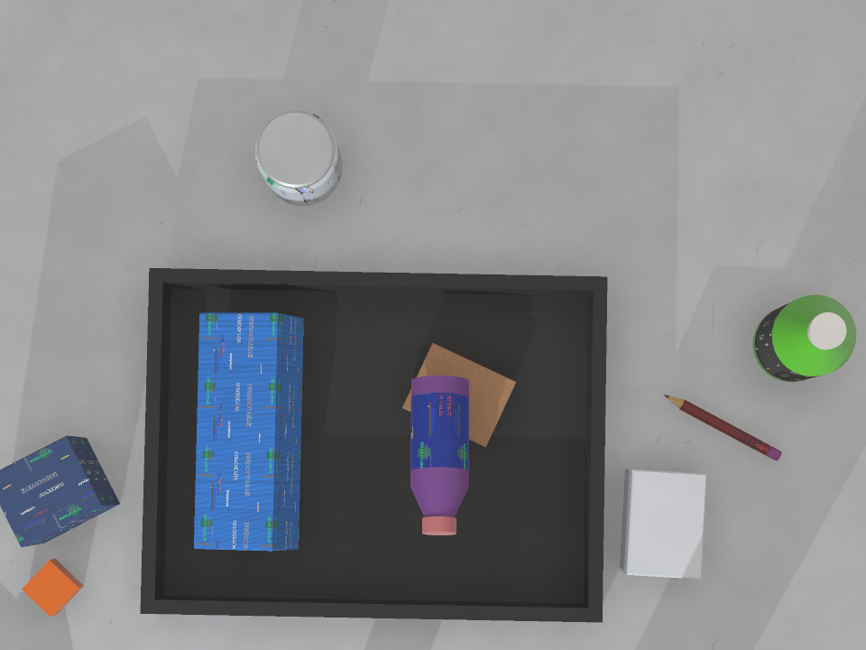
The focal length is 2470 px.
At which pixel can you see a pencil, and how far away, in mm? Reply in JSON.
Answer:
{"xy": [726, 428], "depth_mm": 2212}

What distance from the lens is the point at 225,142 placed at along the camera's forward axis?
223.7 cm

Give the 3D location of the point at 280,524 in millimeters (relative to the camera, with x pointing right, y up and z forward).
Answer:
(-133, -173, 2145)

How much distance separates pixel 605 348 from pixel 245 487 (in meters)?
0.34

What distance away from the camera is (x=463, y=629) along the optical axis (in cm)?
221.1

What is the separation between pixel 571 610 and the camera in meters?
2.14

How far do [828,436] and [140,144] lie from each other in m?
0.68

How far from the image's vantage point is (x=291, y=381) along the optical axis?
2174 mm

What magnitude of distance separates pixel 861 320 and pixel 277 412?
0.54 meters

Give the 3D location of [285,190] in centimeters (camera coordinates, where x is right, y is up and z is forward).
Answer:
(-12.7, 11.5, 212.3)

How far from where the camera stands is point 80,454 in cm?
212.4

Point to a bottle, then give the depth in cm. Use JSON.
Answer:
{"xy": [439, 450], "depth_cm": 213.1}

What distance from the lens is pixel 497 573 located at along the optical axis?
7.253 feet

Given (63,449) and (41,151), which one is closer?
(63,449)

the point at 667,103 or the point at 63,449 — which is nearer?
the point at 63,449

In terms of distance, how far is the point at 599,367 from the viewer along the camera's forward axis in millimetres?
2150

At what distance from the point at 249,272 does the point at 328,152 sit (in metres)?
0.13

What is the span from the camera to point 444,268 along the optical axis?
7.317ft
